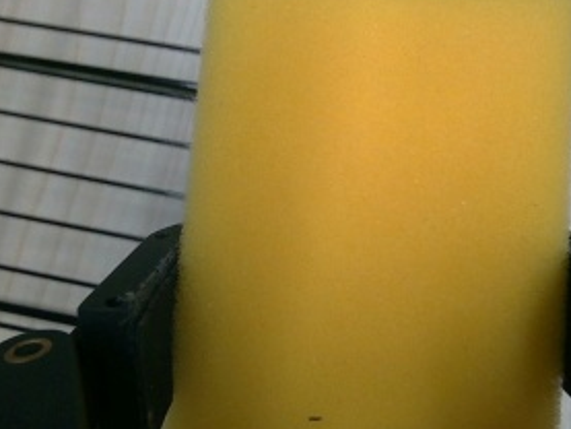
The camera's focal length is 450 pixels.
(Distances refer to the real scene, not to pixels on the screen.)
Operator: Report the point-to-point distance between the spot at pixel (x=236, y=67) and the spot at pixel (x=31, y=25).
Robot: 18 centimeters
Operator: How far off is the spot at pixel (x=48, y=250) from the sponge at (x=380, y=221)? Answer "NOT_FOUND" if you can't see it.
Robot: 16 centimeters
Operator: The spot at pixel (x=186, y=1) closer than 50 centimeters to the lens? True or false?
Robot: true
